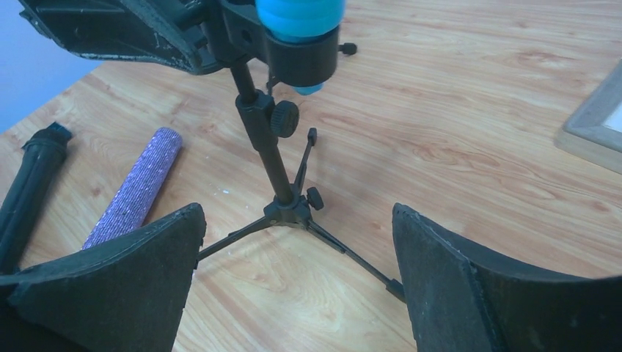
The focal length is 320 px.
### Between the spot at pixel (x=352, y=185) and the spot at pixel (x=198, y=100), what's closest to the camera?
spot at pixel (x=352, y=185)

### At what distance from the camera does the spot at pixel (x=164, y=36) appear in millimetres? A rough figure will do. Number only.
129

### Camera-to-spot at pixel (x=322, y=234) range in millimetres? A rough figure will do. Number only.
290

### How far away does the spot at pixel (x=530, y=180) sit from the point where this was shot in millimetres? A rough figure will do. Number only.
286

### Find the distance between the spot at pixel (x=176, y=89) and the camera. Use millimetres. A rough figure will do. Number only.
533

